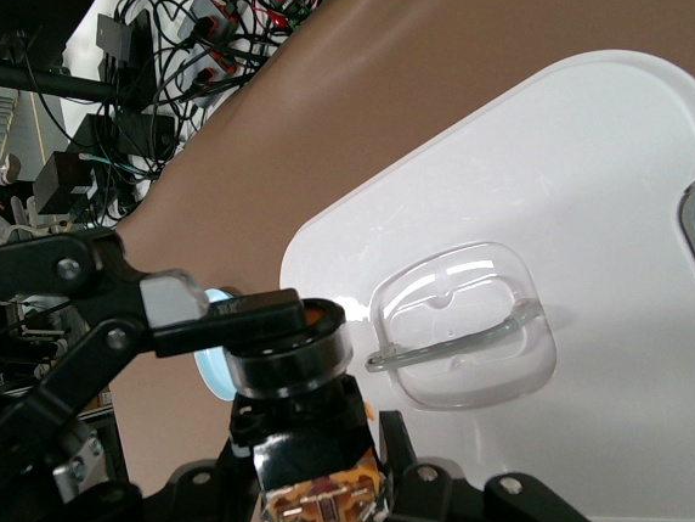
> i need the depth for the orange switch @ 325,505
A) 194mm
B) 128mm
B
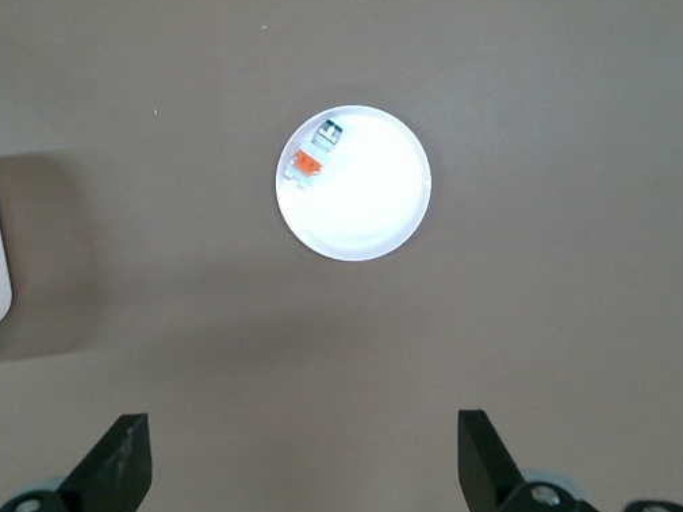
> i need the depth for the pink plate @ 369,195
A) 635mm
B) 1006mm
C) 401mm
A
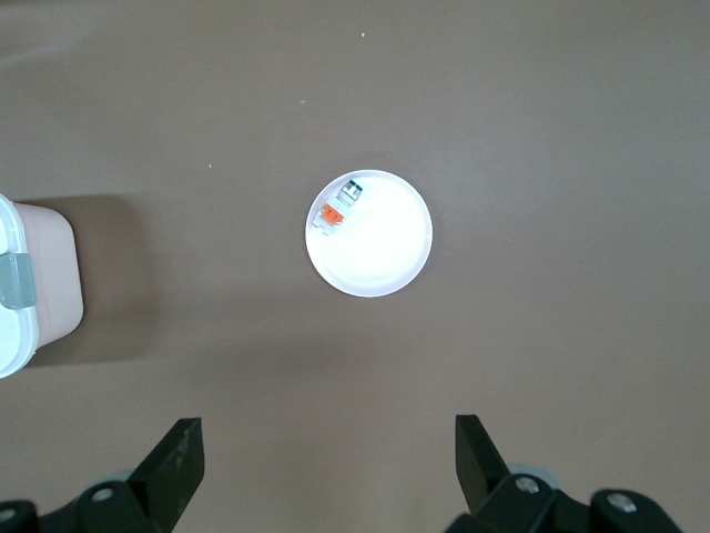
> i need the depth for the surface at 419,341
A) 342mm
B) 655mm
B
